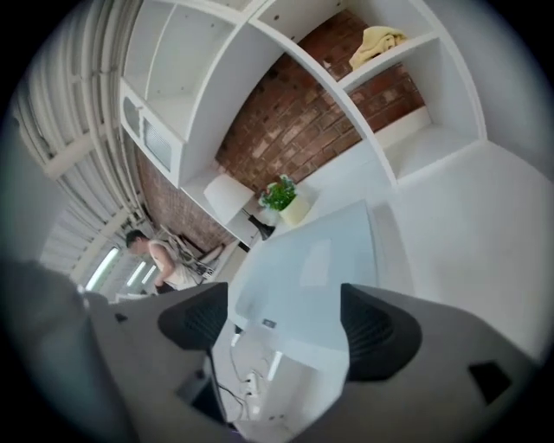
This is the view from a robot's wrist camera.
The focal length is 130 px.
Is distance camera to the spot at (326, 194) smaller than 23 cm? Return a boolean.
False

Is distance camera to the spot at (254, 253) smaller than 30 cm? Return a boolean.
False

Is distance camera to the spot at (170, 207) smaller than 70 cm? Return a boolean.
False

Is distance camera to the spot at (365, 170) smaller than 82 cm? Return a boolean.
True

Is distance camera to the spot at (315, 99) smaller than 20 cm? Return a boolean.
False

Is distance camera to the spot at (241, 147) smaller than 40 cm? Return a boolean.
False

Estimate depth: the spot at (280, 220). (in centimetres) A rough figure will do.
69 cm.

